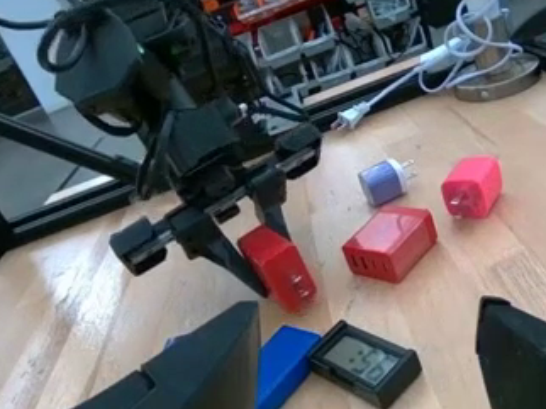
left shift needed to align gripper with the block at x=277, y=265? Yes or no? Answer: yes
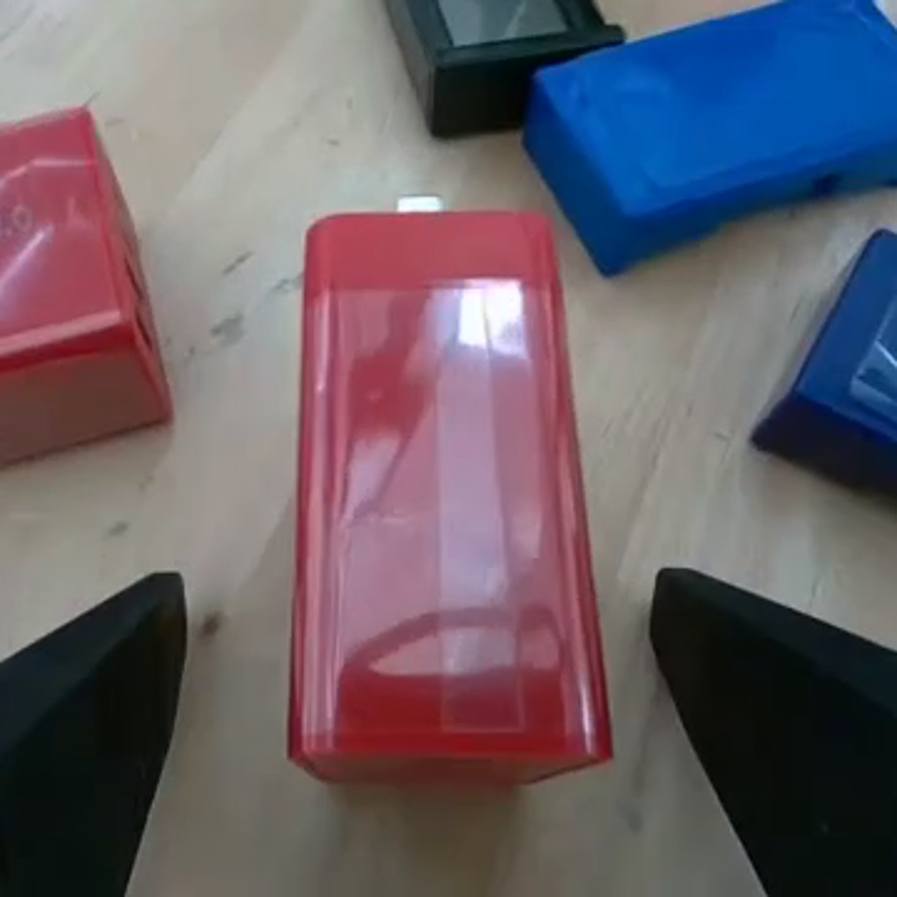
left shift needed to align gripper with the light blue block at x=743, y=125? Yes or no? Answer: no
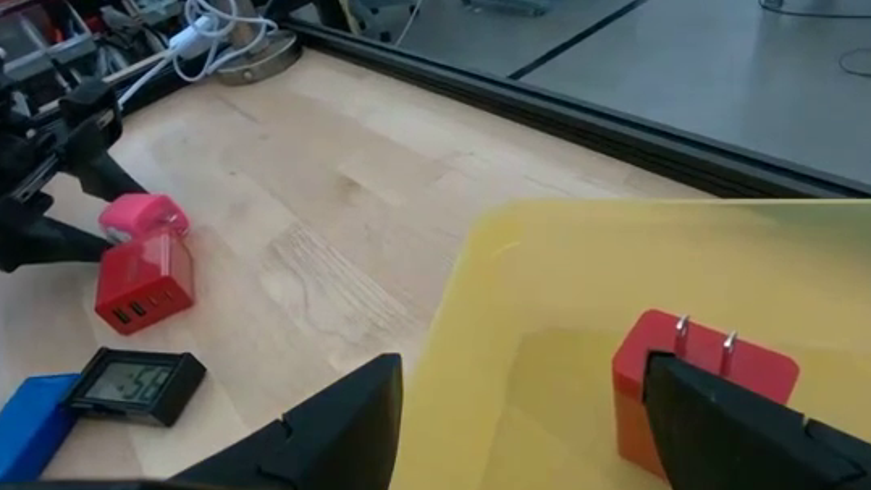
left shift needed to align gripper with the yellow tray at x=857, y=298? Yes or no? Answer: no
